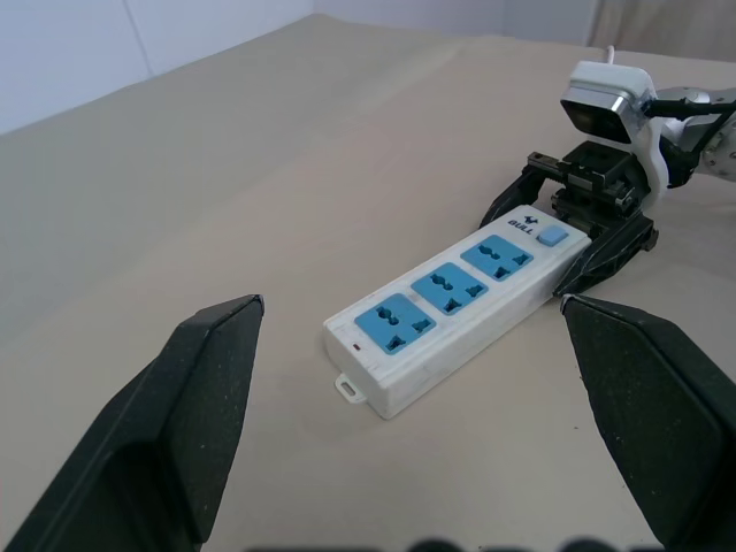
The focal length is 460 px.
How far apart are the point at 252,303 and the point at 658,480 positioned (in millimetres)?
79

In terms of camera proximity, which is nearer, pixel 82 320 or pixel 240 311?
pixel 240 311

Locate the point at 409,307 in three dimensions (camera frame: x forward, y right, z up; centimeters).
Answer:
(25.5, 2.4, -1.7)

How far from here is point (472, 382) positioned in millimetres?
258

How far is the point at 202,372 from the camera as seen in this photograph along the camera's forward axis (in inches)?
2.71

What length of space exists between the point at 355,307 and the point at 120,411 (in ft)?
0.659

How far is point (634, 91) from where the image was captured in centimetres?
24.8

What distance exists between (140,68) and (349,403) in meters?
0.642

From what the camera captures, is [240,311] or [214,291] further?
[214,291]

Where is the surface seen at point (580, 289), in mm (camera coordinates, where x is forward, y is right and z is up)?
(287, 135, -8)

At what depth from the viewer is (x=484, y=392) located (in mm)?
253

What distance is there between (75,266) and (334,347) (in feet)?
0.811

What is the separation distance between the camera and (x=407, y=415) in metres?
0.246

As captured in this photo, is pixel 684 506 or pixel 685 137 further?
pixel 685 137

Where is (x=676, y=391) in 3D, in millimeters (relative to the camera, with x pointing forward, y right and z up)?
(66, 46, -17)

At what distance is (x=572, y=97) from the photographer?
0.272 metres

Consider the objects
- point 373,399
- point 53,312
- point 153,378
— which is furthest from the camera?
point 53,312

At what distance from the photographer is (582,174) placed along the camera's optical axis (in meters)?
0.284

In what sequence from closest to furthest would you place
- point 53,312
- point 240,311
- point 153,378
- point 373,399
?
point 153,378
point 240,311
point 373,399
point 53,312

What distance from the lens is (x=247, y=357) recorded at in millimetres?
92

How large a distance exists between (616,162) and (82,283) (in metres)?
0.388

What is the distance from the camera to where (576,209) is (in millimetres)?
303

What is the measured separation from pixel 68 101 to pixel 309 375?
0.570 metres
